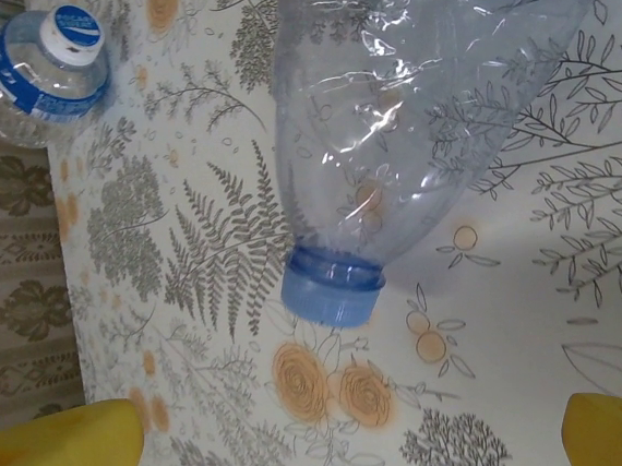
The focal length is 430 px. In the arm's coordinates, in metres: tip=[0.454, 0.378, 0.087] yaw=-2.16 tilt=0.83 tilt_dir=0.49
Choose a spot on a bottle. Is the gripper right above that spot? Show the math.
Bottle: at (52, 71)
Going straight down, the gripper lands at: (487, 350)
Error right in the image ~ -0.279 m
Error up in the image ~ 0.147 m
Image right, in the arm's axes = (cos(yaw), sin(yaw)) = (cos(-2.16), sin(-2.16)) = (-0.556, -0.831)
Image up, in the arm's axes = (-sin(yaw), cos(yaw)) = (0.831, -0.556)
Move = error right * image right + error up * image up = -0.279 * (-0.556, -0.831) + 0.147 * (0.831, -0.556) = (0.277, 0.150) m
Goal = tip + move = (0.454, 0.378) + (0.277, 0.150) = (0.731, 0.528) m
Distance to move = sqrt(0.277**2 + 0.150**2) = 0.315 m
Lined up (within 0.02 m)? 0.315 >= 0.02, so no
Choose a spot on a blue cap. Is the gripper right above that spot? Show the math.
Blue cap: at (331, 288)
Going straight down, the gripper lands at: (487, 350)
Error right in the image ~ -0.028 m
Error up in the image ~ 0.024 m
Image right, in the arm's axes = (cos(yaw), sin(yaw)) = (cos(-2.16), sin(-2.16)) = (-0.556, -0.831)
Image up, in the arm's axes = (-sin(yaw), cos(yaw)) = (0.831, -0.556)
Move = error right * image right + error up * image up = -0.028 * (-0.556, -0.831) + 0.024 * (0.831, -0.556) = (0.036, 0.010) m
Goal = tip + move = (0.454, 0.378) + (0.036, 0.010) = (0.490, 0.388) m
Distance to move = sqrt(0.036**2 + 0.010**2) = 0.037 m
Lined up (within 0.02 m)? 0.037 >= 0.02, so no
